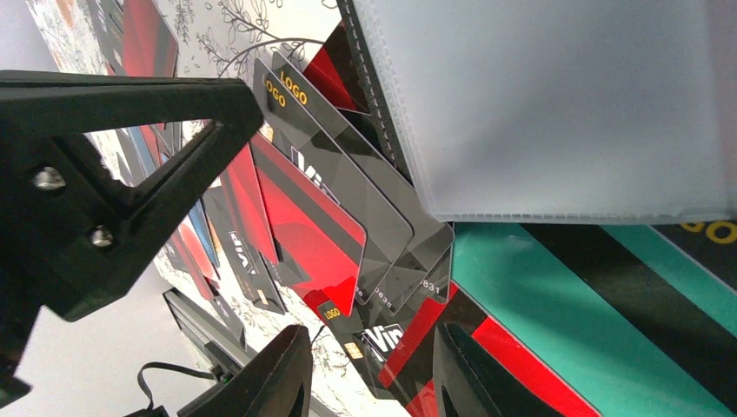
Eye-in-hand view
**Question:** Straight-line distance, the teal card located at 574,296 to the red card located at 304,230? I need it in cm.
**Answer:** 11.1 centimeters.

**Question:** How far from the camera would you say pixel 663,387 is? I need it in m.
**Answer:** 0.076 meters.

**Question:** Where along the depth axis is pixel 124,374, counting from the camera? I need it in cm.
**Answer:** 58.9 centimeters.

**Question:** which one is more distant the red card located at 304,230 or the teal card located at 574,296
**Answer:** The red card.

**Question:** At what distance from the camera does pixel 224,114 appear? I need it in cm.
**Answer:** 12.4 centimeters.

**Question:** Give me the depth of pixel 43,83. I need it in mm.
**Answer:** 110 millimeters.

